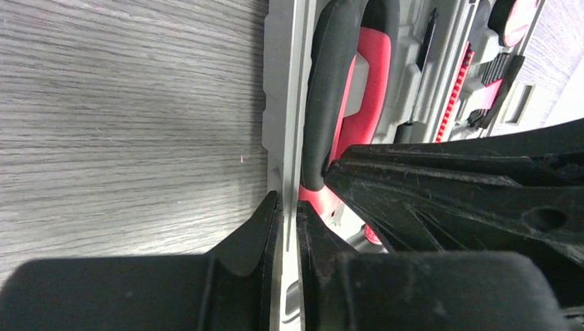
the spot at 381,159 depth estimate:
138 millimeters
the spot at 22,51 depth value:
88 millimeters
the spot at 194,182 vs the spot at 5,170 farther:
The spot at 194,182
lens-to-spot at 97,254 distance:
132 millimeters
